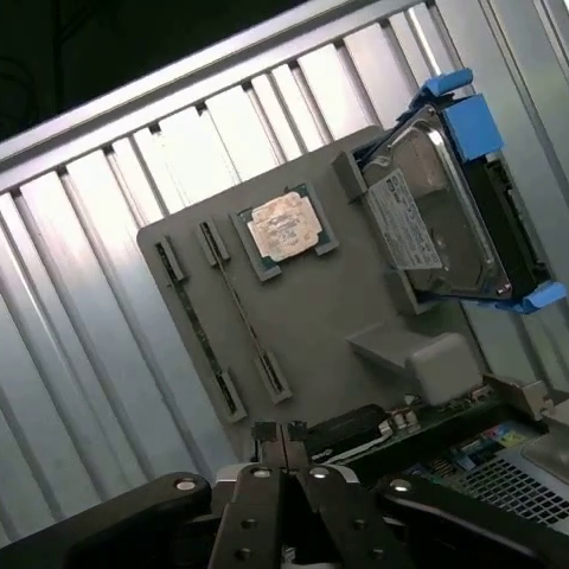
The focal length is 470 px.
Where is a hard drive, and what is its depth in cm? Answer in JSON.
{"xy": [446, 216], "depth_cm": 23.5}
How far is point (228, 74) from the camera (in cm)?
36.4
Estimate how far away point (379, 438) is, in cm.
28.8
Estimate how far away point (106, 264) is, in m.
0.365
